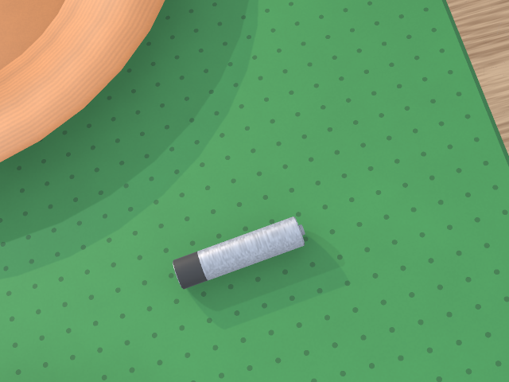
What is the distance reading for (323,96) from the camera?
0.33 meters

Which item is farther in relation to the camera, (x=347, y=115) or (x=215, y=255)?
(x=347, y=115)

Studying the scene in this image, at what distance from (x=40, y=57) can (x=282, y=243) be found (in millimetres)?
123

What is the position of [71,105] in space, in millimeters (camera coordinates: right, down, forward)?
(-65, -31, 322)

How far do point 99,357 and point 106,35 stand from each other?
0.393 feet

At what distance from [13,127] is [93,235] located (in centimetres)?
4.9

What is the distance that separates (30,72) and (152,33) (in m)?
0.05

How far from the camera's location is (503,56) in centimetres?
106.7

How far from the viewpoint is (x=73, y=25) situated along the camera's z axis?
34.7cm

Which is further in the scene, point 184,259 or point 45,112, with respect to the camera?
point 45,112

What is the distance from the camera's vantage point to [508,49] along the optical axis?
1070mm

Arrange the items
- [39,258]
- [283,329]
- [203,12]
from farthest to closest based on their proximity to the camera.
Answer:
[203,12] → [39,258] → [283,329]

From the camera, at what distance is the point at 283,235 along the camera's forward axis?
0.978 feet

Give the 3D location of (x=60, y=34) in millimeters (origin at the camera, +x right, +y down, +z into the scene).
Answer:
(-75, -61, 348)

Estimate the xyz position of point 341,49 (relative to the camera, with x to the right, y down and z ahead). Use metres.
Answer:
(0.033, -0.053, 0.336)

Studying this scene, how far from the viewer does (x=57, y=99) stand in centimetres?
32.6

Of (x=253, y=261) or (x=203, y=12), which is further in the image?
(x=203, y=12)

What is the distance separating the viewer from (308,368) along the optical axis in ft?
0.95

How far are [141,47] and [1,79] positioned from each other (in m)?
0.06

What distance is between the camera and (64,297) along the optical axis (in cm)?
31.1

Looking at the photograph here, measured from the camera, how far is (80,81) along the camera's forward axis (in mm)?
327

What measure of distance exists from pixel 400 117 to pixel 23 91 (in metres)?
0.14

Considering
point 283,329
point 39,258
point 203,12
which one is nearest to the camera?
point 283,329
